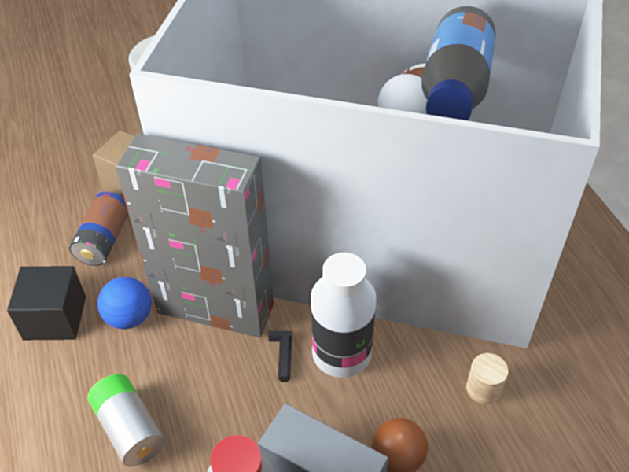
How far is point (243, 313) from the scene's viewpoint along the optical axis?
2.016 feet

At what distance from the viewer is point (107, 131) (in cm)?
80.4

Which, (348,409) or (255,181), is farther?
(348,409)

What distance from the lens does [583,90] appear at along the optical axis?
0.538 metres

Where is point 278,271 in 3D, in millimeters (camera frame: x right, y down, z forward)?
(-29, 29, 633)

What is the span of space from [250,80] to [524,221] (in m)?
0.334

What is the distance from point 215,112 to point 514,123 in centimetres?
31.2

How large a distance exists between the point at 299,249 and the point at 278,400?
118 mm

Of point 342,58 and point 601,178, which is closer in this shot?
point 342,58

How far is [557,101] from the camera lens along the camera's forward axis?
26.68 inches

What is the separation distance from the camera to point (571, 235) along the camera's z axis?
70.4 cm

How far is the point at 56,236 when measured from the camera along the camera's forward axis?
711 mm

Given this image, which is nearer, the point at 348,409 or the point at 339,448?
the point at 339,448

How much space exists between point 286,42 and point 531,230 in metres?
0.300

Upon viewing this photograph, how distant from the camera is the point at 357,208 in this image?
0.553 m

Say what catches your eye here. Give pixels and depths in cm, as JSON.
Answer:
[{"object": "battery", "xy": [99, 229], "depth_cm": 67.5}, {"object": "block", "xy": [47, 303], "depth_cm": 60.8}]

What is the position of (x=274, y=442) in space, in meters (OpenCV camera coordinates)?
(-0.027, 0.138, 0.519)

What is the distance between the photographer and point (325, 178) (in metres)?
0.538
